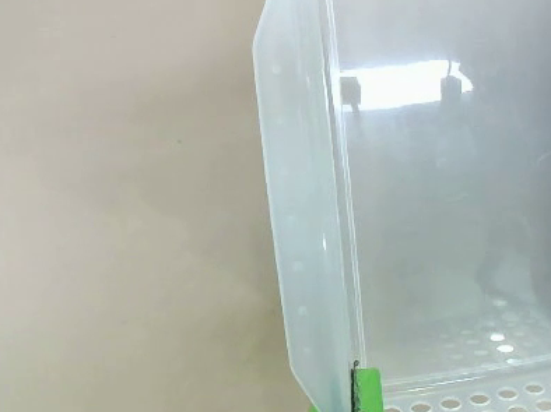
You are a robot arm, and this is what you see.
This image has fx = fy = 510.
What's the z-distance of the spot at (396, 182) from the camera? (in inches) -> 7.2 inches
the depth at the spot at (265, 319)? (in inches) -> 8.2 inches
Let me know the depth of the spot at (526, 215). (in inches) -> 7.1 inches
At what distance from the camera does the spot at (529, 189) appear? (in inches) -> 7.0 inches
